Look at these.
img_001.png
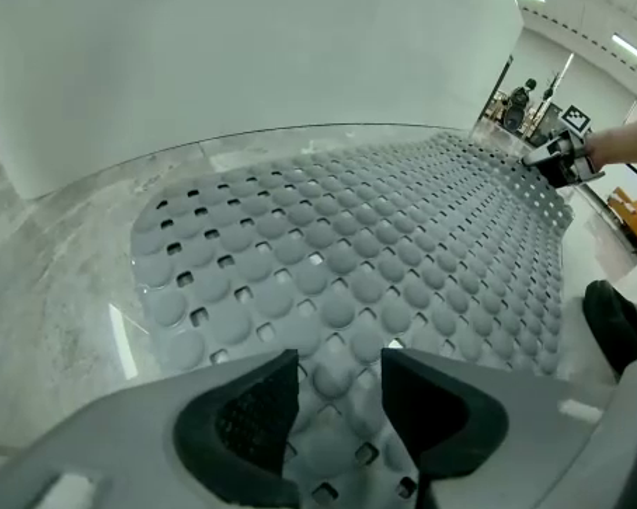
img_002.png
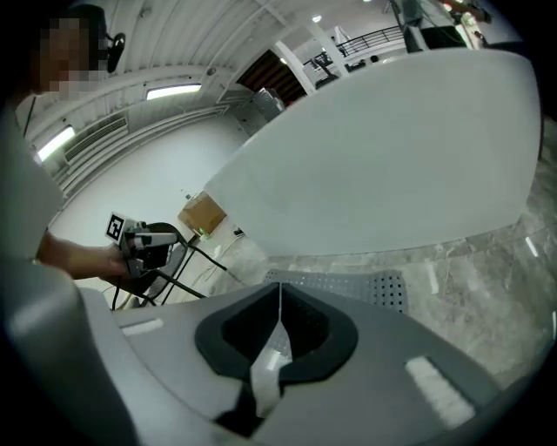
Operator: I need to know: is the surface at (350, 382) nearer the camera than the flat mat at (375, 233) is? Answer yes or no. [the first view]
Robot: Yes.
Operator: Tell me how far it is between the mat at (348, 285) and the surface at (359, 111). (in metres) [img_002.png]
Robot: 0.535
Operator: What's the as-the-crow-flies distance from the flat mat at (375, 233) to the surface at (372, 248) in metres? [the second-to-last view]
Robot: 0.021
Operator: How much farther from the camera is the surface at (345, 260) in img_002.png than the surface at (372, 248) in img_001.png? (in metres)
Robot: 0.338
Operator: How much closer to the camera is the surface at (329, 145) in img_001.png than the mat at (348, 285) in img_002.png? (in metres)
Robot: 0.142
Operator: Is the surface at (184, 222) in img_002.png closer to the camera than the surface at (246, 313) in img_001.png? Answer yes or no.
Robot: No.
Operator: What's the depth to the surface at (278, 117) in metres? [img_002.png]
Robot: 0.271
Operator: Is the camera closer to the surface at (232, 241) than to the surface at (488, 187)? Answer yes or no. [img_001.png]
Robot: Yes.
